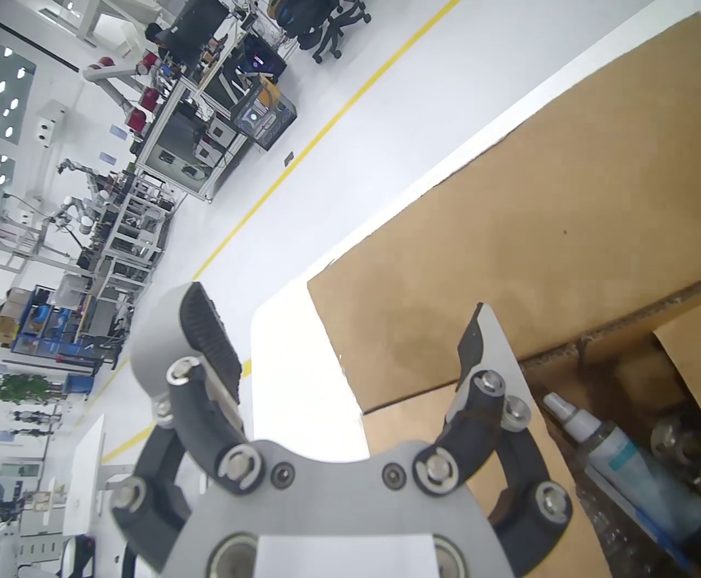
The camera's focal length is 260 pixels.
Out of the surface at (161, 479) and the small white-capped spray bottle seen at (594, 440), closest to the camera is the surface at (161, 479).
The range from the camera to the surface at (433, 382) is 0.2 m.
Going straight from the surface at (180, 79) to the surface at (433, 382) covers 3.3 m.
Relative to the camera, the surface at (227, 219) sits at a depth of 2.7 m.
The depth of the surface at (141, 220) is 4.2 m.
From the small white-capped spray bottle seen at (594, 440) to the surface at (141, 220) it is 5.5 m.
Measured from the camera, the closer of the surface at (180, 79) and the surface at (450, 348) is the surface at (450, 348).
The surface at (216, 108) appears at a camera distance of 2.4 m.
